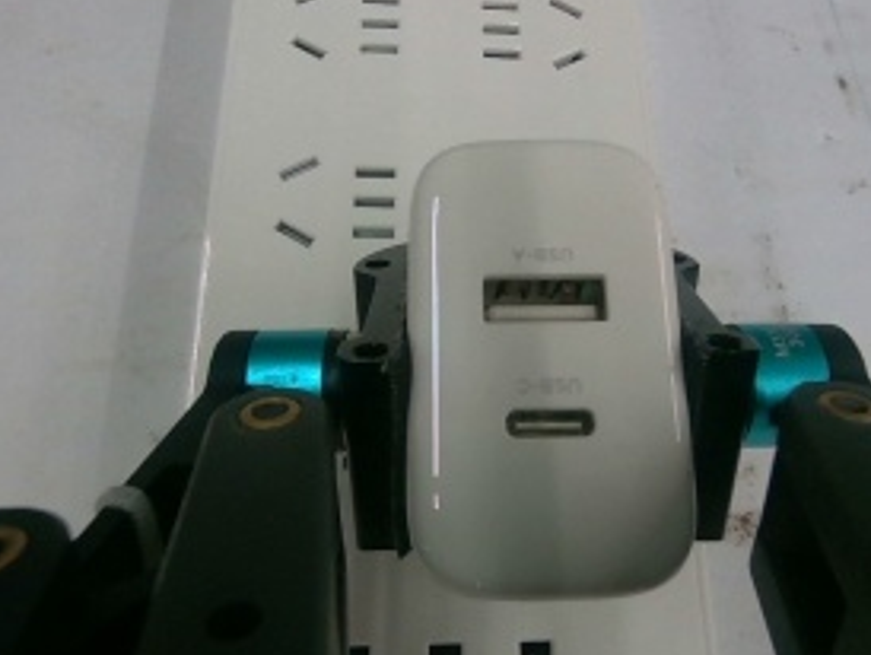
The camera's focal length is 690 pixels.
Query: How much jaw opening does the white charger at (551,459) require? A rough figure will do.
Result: about 3cm
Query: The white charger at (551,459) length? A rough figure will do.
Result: about 6cm
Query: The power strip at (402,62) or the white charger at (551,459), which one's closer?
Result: the white charger
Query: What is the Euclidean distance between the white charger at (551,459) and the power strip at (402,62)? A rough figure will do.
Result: about 9cm
